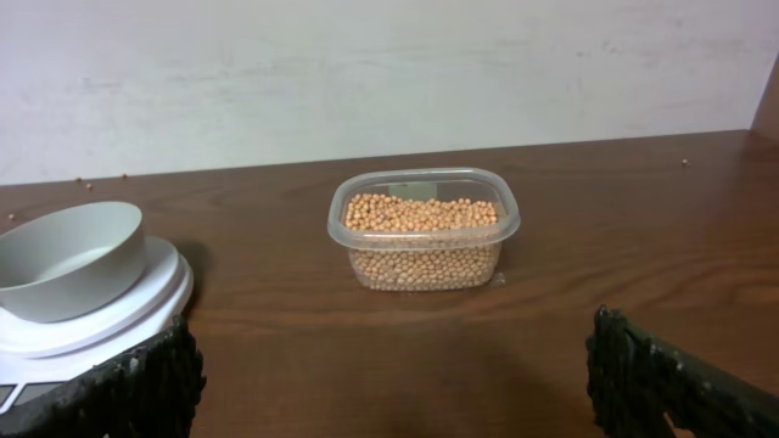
<question>If the pale blue-grey bowl near (71,258) were pushed a little toward the right edge of the frame, would it get farther from the centre?</question>
<answer>No.</answer>
<question>If the image were rotated by four quarter turns, would the pale blue-grey bowl near (71,258) sit on the right or left?</question>
<answer>Left.</answer>
<question>Relative to the white scale near (116,318), is the camera's pointing error a leftward one?</question>
<answer>No.</answer>
<question>One statement says the white scale near (116,318) is right of the image centre; another says it is left. Which should be rejected, the second or the first?</question>
<answer>The first.</answer>
